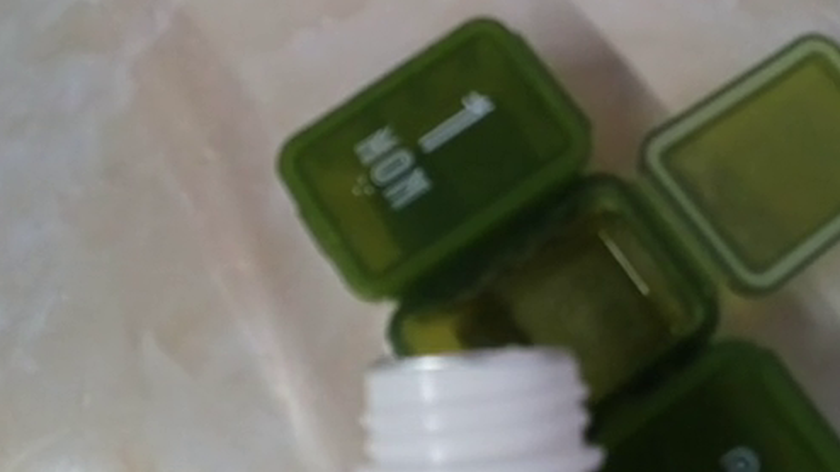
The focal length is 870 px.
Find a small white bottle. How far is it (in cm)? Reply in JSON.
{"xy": [483, 462], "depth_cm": 7.8}
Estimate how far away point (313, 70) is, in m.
0.156
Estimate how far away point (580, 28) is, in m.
0.152
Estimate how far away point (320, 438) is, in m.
0.135
